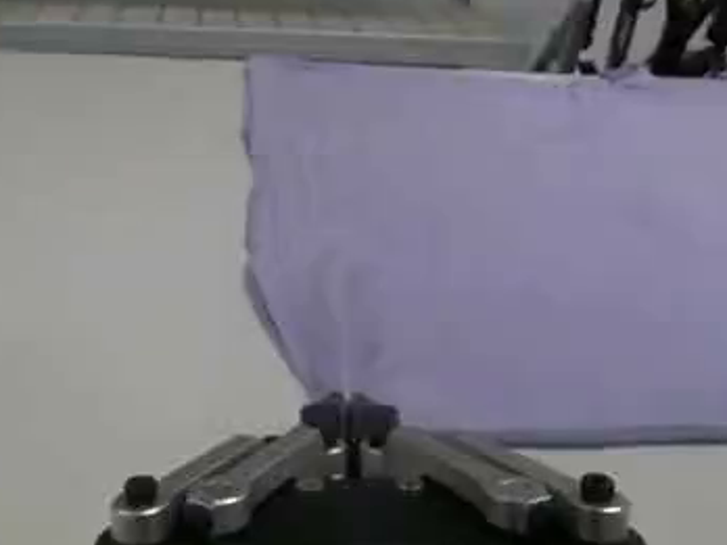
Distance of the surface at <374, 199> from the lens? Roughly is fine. Roughly 38 centimetres
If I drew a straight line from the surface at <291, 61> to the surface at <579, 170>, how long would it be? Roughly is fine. Roughly 28 centimetres
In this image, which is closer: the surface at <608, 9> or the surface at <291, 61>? The surface at <291, 61>
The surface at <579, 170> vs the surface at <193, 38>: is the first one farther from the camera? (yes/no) No
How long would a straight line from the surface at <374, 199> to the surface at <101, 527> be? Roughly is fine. Roughly 23 centimetres
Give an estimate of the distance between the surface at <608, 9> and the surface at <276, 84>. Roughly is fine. Roughly 89 centimetres
